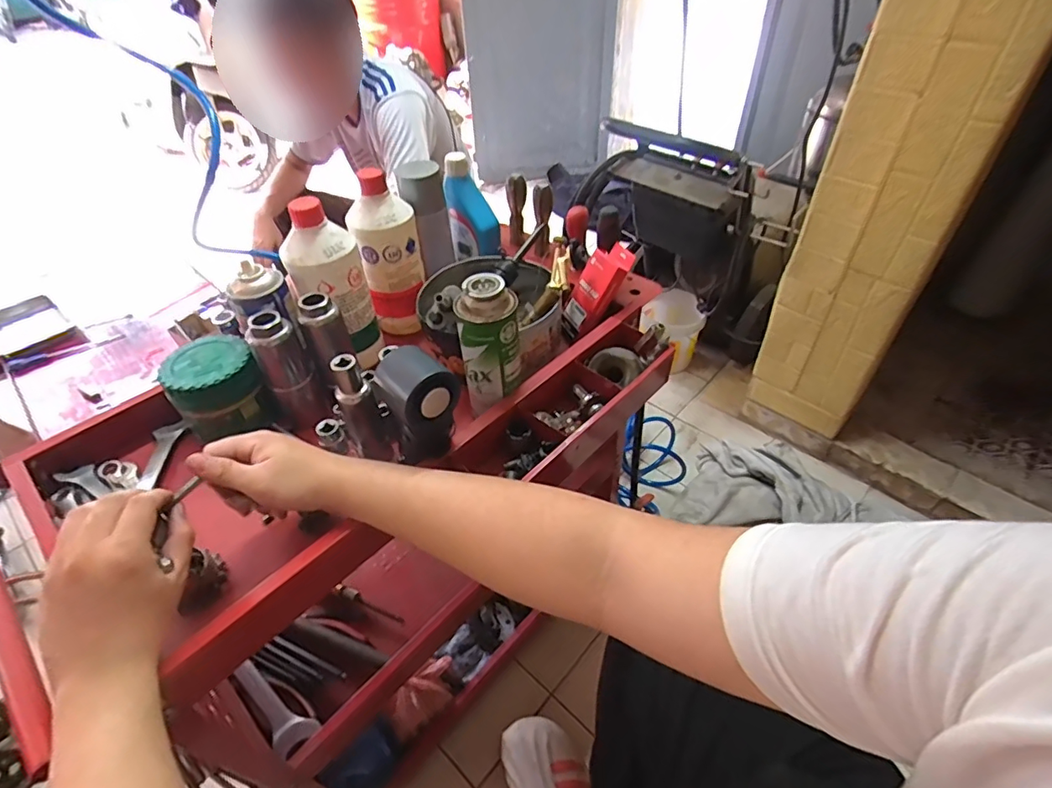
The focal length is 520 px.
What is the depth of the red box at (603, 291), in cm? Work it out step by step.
Endpoints: (622, 243), (566, 335)
Physical size ≈ 14.4 cm
Apparent size = √((622 - 566)² + (335 - 243)²) = 108 px
Distance from the camera = focal length · physical size / apparent size = 520 · 14.4 / 108 = 69.3 cm
